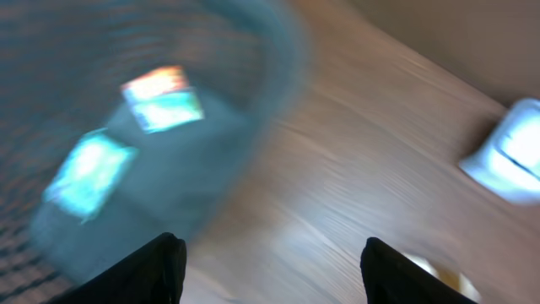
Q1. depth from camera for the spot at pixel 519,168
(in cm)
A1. Approximately 40.6 cm.

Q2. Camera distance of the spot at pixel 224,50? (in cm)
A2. Approximately 50.1 cm.

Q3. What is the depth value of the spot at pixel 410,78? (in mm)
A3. Approximately 502 mm.

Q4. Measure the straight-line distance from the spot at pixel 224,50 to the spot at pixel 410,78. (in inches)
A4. Approximately 13.7 in.

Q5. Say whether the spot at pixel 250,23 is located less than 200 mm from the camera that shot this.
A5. No.

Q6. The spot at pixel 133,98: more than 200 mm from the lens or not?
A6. Yes.

